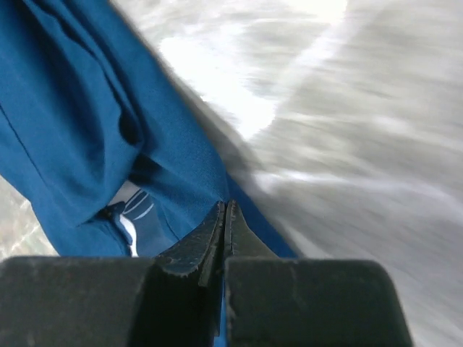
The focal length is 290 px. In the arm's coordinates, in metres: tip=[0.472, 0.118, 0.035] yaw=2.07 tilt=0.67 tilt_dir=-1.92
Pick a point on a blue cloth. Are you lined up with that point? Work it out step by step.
Blue cloth: pixel (94, 117)
Going straight down, the gripper lands at: (239, 196)
Error right in the picture ~ -0.110 m
Error up in the picture ~ 0.035 m
Picture right, in the arm's axes = (cos(yaw), sin(yaw)) = (cos(2.07), sin(2.07)) = (-0.479, 0.878)
Picture up, in the arm's axes = (-sin(yaw), cos(yaw)) = (-0.878, -0.479)
Move = error right * picture right + error up * picture up = -0.110 * (-0.479, 0.878) + 0.035 * (-0.878, -0.479) = (0.022, -0.113) m
Target = tip + move = (0.472, 0.118) + (0.022, -0.113) = (0.494, 0.005) m
Length of the move = sqrt(0.022**2 + (-0.113)**2) = 0.115 m
Lined up (within 0.02 m)? 0.115 >= 0.02, so no
